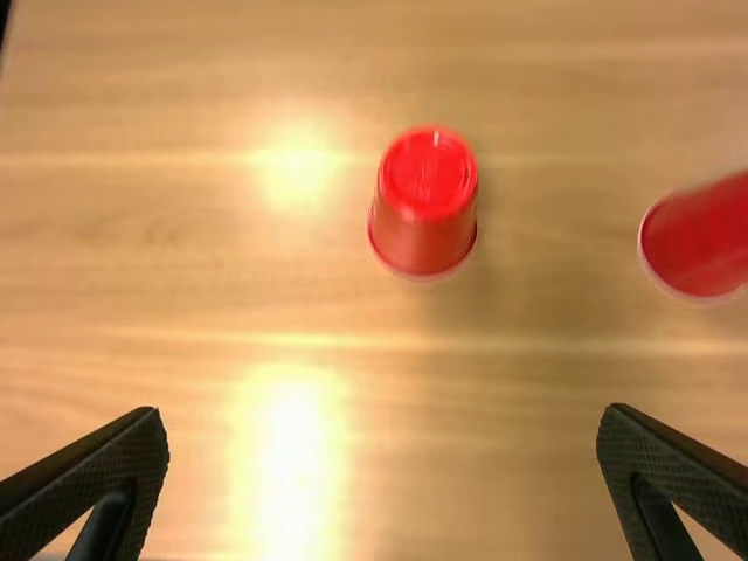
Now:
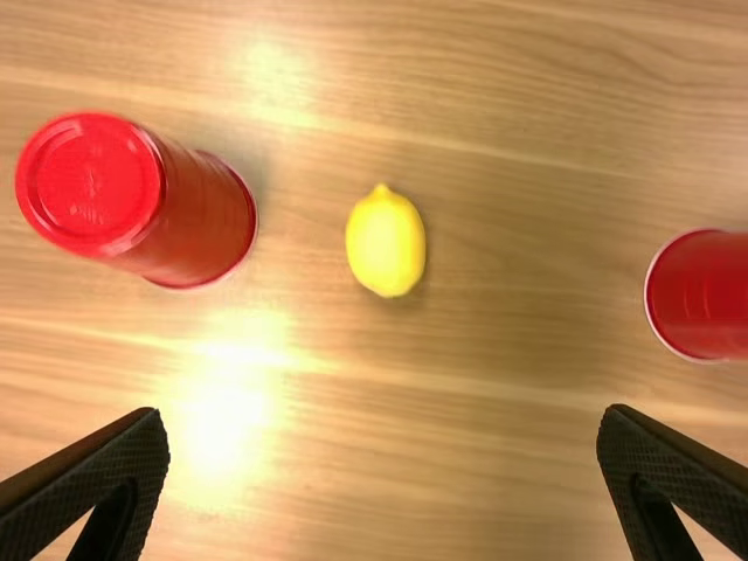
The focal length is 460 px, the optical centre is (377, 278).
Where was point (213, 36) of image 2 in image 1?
[272, 110]
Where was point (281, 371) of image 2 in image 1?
[347, 349]
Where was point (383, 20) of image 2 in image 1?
[394, 79]
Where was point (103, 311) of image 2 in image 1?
[205, 318]
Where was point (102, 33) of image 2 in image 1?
[195, 120]
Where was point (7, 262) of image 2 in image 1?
[134, 289]
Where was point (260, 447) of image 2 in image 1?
[336, 414]
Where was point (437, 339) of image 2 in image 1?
[471, 309]
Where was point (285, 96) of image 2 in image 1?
[328, 142]
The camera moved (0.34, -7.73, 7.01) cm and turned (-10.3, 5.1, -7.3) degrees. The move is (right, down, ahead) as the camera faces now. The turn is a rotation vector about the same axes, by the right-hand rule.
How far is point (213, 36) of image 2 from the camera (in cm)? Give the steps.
Match in image 1: (272, 110)
Lens distortion: small
Corrected for the turn = (272, 110) rotated by (10.3, -5.1, 7.3) degrees = (247, -14)
Disparity in y = -14 - 36 = -50 px
Pixels from centre = -14 - 278 = -292 px
Depth = (focal length * move down - pixels from centre * move ahead) / disparity = (460 * (-7.73) - (-292) * 7.01) / (-50) = (-3555.8 - (-2046.92)) / (-50) = -1508.88 / (-50) = 30.2 cm
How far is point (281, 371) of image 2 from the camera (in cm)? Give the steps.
Match in image 1: (347, 349)
Lens distortion: small
Corrected for the turn = (347, 349) rotated by (10.3, -5.1, 7.3) degrees = (303, 259)
Disparity in y = 259 - 371 = -112 px
Pixels from centre = 259 - 278 = -19 px
Depth = (focal length * move down - pixels from centre * move ahead) / disparity = (460 * (-7.73) - (-19) * 7.01) / (-112) = (-3555.8 - (-133.19)) / (-112) = -3422.61 / (-112) = 30.6 cm
